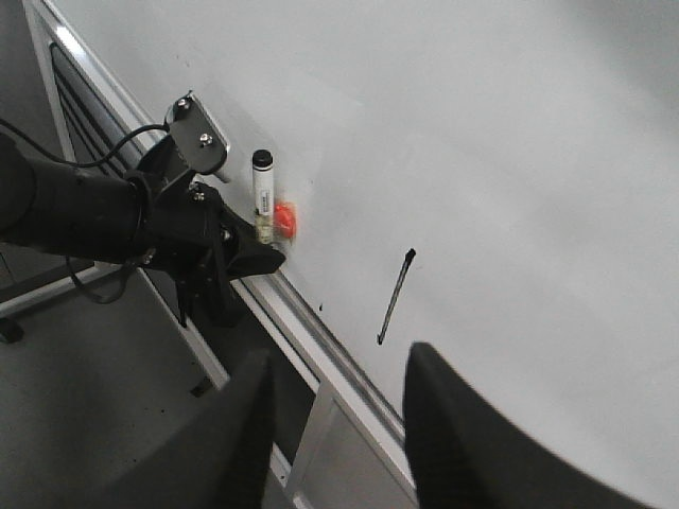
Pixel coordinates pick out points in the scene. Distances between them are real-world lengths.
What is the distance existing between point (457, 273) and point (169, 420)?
3.491ft

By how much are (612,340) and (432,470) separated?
0.541 ft

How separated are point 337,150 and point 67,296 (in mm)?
1220

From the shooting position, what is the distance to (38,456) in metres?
1.067

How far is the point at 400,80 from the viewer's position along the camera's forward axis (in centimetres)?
26.0

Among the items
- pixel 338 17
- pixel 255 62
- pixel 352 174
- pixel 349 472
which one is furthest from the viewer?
pixel 349 472

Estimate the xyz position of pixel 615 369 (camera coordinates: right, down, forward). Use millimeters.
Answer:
(119, 55, 229)

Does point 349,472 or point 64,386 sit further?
point 64,386

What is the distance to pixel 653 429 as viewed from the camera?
0.227 meters

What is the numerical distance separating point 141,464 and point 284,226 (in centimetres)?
33.5

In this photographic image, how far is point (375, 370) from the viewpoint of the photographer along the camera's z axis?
0.404 metres

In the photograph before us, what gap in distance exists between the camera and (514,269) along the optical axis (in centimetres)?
25.2

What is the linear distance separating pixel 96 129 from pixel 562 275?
72.6cm

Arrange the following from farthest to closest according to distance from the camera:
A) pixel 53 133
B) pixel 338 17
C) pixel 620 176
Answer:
1. pixel 53 133
2. pixel 338 17
3. pixel 620 176

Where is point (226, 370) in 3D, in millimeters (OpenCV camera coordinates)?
(-179, 195, 799)

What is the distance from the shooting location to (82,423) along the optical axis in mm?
1129

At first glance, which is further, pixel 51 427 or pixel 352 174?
pixel 51 427

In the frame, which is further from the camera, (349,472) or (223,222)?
(349,472)

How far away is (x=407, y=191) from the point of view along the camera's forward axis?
0.289m

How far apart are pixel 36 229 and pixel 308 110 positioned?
171 mm

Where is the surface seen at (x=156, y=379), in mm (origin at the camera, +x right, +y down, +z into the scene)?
(-437, 317, 1222)

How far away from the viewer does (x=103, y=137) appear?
75.0cm

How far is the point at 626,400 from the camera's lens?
23.2 centimetres
